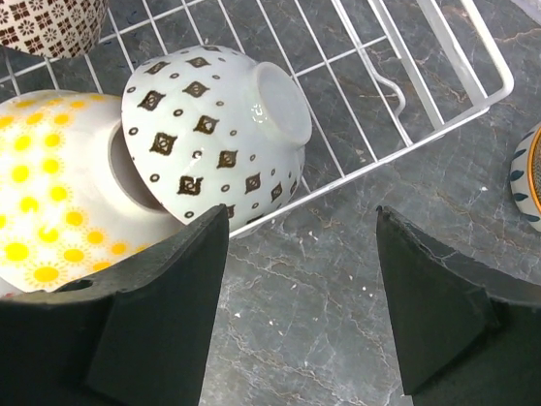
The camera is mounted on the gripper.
the yellow-dotted bowl at (54, 193) from gripper fingertips ... 0.107 metres
